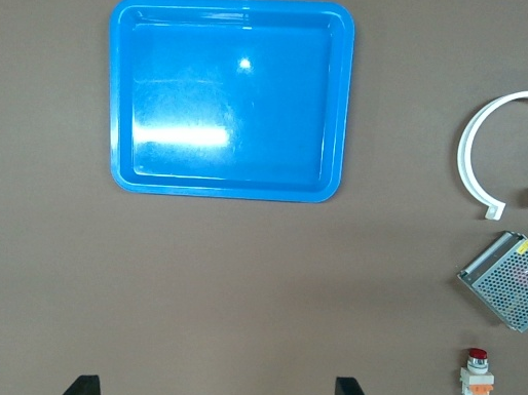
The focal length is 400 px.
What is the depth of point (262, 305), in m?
0.637
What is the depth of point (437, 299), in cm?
62.1
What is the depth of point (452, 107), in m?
0.566
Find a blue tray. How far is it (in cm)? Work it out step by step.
Position in the image: (231, 89)
Endpoints: (110, 93), (347, 103)
Apparent span = √((347 − 110)² + (103 − 93)²) = 237 px
Actual span ≈ 33.4 cm
Distance from the camera = focal length × actual span / apparent span = 400 × 33.4 / 237 = 56.4 cm
